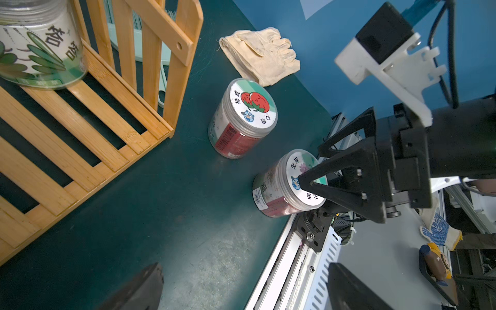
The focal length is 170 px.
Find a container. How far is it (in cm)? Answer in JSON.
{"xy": [243, 121], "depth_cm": 22.3}
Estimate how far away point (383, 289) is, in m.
0.372
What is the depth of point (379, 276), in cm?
37.9
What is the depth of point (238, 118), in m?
0.223
